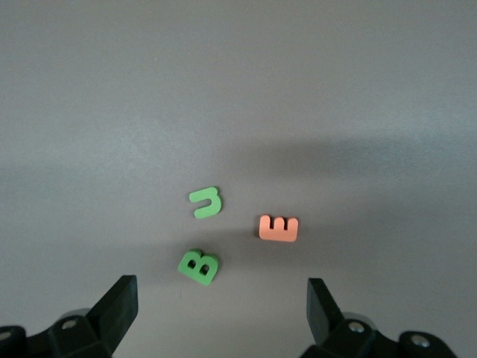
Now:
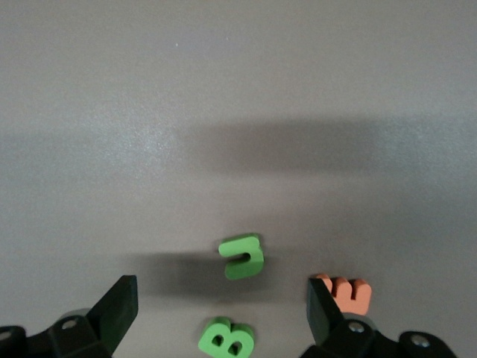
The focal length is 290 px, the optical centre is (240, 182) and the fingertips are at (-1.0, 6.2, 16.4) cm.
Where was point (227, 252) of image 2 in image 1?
[195, 199]
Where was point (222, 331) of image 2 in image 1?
[194, 257]
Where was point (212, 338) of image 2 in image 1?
[187, 262]
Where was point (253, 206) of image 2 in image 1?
[212, 166]
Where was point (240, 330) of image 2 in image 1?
[207, 256]
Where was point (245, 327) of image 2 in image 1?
[211, 255]
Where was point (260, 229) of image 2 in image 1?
[218, 182]
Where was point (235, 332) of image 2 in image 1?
[203, 257]
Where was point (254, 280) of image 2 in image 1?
[215, 219]
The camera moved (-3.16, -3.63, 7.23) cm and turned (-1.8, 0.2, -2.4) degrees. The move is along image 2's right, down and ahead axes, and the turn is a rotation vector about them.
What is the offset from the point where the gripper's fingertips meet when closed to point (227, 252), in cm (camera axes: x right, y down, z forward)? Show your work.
Same point in image 1: (195, 199)
Lens distortion: small
With the camera's turn undone = (195, 199) rotated by (1.8, -0.2, 2.4) degrees = (194, 188)
Disparity in y = 188 - 252 = -64 px
Pixels from centre = 188 - 182 = 6 px
Depth = (focal length * move down - pixels from centre * move ahead) / disparity = (290 * (-3.63) - 6 * 7.23) / (-64) = (-1052.7 - 43.38) / (-64) = -1096.08 / (-64) = 17.1 cm
Right of the camera = (x - centre x) * depth / focal length = (227 - 240) * 17.1 / 290 = -0.8 cm
Down from the camera = (y - centre y) * depth / focal length = (252 - 182) * 17.1 / 290 = 4.1 cm
From the fingertips = (right, down, depth) - fingertips = (-0.8, 4.1, 17.1) - (-1.0, 6.2, 16.4) = (0.2, -2.1, 0.7) cm
Between the fingers? no
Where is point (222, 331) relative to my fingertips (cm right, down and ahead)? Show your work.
Same point in image 1: (194, 257)
Lens distortion: small
With the camera's turn undone = (194, 257) rotated by (1.8, -0.2, 2.4) degrees = (190, 245)
Disparity in y = 245 - 331 = -86 px
Pixels from centre = 245 - 182 = 63 px
Depth = (focal length * move down - pixels from centre * move ahead) / disparity = (290 * (-3.63) - 63 * 7.23) / (-86) = (-1052.7 - 455.49) / (-86) = -1508.19 / (-86) = 17.5 cm
Right of the camera = (x - centre x) * depth / focal length = (222 - 240) * 17.5 / 290 = -1.1 cm
Down from the camera = (y - centre y) * depth / focal length = (331 - 182) * 17.5 / 290 = 9.0 cm
From the fingertips = (right, down, depth) - fingertips = (-1.1, 9.0, 17.5) - (-1.0, 6.2, 16.4) = (-0.1, 2.8, 1.1) cm
Between the fingers? no
